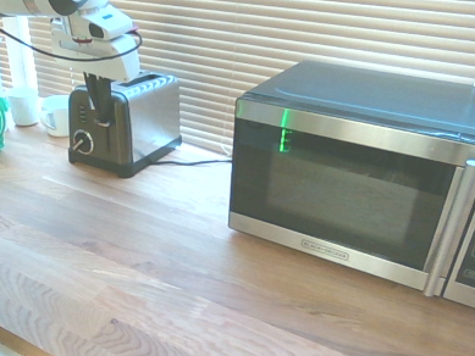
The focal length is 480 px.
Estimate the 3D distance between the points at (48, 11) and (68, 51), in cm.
18.3
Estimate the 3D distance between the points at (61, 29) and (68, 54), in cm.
4.5
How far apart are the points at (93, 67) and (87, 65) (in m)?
0.02
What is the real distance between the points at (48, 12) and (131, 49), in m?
0.15
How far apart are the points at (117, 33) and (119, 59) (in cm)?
4.2
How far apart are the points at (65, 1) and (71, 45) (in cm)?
18.7
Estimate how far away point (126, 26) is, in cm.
81.1
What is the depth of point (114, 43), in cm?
80.6
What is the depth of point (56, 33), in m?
0.90
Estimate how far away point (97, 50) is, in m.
0.86
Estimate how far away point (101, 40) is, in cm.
81.7
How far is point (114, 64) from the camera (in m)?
0.84
